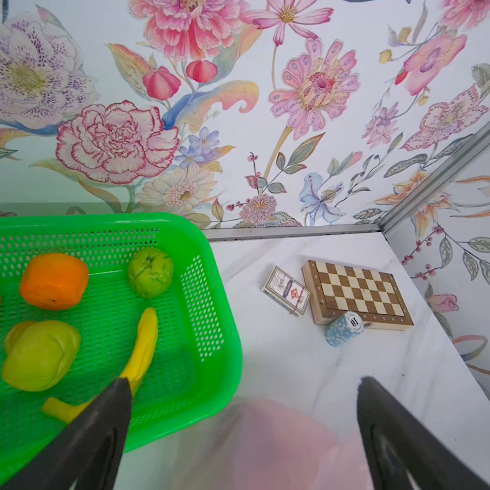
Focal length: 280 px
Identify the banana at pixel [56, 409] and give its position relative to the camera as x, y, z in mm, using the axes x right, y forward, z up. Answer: [-214, 311, -182]
